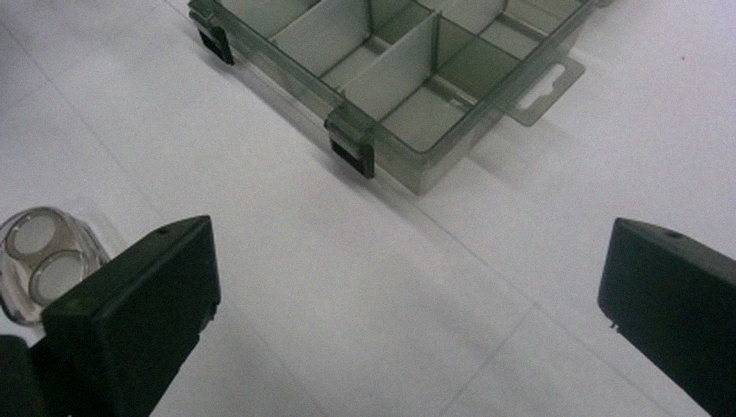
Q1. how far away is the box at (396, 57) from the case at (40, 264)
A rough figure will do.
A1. 19 centimetres.

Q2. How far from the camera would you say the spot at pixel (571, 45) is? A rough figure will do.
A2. 21 centimetres.

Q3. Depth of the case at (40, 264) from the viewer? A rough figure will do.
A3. 18 centimetres.

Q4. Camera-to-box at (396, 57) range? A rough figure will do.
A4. 18 centimetres.

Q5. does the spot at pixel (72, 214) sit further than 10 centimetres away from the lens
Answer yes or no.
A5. Yes.

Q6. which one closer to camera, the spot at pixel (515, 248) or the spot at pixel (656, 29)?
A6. The spot at pixel (515, 248).

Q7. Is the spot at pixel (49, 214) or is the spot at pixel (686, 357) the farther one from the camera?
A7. The spot at pixel (49, 214).

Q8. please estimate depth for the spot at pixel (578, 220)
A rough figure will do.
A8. 17 centimetres.

